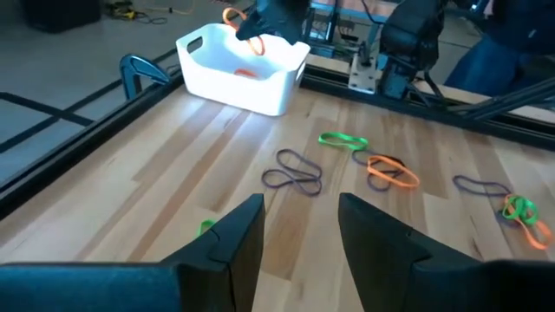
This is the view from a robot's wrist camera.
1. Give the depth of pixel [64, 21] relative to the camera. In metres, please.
2.692 m
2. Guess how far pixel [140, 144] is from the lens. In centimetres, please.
36.4 cm
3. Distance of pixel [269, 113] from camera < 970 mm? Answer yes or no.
yes
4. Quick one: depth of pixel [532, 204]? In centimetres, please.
34.6 cm
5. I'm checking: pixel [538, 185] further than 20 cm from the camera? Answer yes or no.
yes
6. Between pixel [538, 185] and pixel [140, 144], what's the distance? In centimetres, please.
56.3 cm
